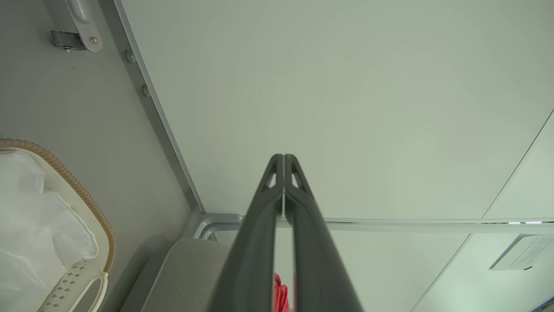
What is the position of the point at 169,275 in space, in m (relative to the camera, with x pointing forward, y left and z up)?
(0.559, 0.305, -0.354)

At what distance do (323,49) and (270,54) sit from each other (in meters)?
0.132

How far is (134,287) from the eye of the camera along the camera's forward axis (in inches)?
21.89

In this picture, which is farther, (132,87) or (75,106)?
(132,87)

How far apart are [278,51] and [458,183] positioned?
70.6cm

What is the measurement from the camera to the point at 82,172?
47.2 cm

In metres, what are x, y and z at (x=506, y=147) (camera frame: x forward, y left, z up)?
(0.577, -0.650, -0.003)

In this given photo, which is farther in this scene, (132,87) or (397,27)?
(132,87)

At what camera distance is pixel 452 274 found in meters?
0.969

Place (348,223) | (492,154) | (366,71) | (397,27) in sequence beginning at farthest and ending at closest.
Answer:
1. (348,223)
2. (492,154)
3. (366,71)
4. (397,27)

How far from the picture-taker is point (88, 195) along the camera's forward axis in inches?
13.63

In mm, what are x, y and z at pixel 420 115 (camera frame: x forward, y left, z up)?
(560, -376, 86)

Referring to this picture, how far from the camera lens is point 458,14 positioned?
421mm

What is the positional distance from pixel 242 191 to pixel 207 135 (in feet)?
0.882

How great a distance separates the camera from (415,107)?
550 millimetres

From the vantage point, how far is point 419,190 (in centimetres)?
70.6

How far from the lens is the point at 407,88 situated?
0.525 m

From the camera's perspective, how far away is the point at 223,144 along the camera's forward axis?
2.313ft

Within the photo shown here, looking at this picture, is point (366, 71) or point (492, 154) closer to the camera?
point (366, 71)

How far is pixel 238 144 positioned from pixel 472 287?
137.6 cm

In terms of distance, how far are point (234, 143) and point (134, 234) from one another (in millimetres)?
416

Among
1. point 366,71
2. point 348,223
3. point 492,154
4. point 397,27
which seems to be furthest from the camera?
point 348,223

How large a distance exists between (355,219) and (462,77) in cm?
58.8
